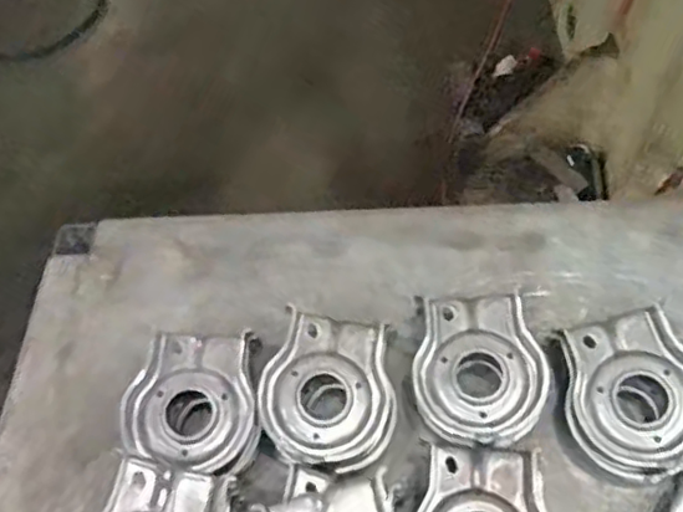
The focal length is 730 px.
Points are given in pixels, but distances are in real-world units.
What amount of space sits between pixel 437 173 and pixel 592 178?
1.009ft

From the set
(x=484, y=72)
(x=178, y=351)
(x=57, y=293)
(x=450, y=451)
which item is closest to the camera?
(x=450, y=451)

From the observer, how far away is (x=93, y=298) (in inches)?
28.13

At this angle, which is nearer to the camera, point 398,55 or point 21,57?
point 398,55

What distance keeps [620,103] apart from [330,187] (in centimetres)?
84.4

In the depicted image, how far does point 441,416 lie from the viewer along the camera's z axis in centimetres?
59.0

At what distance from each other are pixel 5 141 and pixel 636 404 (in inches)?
72.49

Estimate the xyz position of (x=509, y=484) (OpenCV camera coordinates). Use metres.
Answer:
(0.127, 0.172, 0.567)

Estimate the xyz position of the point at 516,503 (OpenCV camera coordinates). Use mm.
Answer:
(132, 185, 562)

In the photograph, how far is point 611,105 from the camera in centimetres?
128.8

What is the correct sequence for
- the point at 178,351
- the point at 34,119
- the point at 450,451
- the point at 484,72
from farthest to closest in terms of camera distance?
1. the point at 34,119
2. the point at 484,72
3. the point at 178,351
4. the point at 450,451

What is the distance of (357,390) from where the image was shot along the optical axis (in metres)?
0.613

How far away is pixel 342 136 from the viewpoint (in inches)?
76.10

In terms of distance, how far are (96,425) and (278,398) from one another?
165mm

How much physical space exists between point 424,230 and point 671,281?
0.225 meters

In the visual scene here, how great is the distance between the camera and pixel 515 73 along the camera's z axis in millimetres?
1641

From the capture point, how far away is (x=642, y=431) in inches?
22.68

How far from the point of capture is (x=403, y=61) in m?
1.899

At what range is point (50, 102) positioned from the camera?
2133 millimetres

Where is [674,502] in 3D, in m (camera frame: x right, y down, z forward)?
(0.245, 0.180, 0.548)

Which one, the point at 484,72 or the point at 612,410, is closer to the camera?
the point at 612,410

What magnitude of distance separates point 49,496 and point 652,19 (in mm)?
1075

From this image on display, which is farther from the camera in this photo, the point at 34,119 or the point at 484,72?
the point at 34,119
